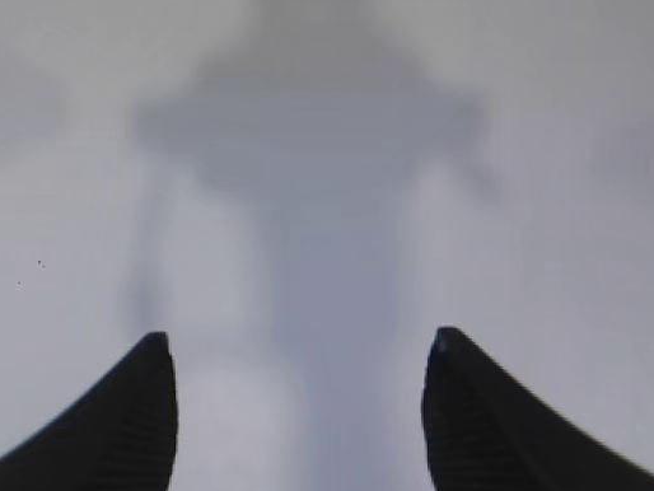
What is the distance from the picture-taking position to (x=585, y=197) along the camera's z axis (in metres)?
0.314

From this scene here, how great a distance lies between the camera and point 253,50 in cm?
29.7

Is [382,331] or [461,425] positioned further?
[382,331]

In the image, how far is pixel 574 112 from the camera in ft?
1.022

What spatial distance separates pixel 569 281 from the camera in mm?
314

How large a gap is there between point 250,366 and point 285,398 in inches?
0.91

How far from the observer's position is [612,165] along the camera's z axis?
314 mm

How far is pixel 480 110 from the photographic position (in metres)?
0.308

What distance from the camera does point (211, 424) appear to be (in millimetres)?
301

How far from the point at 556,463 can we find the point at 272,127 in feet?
0.798

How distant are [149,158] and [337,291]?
0.111 meters

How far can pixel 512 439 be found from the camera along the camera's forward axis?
0.083 metres

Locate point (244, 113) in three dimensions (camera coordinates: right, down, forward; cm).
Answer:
(-4.0, -6.4, 29.8)

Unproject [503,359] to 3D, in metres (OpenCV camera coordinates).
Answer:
(0.086, 0.055, 0.313)

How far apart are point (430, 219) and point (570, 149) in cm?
7.7

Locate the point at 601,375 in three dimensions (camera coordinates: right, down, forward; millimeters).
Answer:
(134, 64, 317)

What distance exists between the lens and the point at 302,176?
301mm

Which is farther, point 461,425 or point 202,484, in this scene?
point 202,484

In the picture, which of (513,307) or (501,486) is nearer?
(501,486)

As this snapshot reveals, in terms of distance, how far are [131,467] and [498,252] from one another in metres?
0.249
